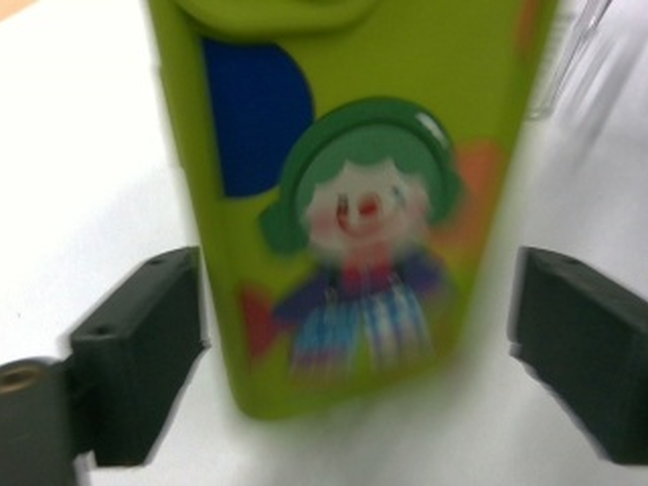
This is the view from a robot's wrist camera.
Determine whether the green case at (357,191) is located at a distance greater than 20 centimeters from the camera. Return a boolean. False
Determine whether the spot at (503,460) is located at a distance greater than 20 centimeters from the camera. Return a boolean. False
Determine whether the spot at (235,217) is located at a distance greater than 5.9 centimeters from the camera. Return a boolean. True
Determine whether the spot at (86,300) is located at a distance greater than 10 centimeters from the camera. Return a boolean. True
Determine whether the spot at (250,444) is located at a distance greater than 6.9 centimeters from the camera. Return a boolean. True
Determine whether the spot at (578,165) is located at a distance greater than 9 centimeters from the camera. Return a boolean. True
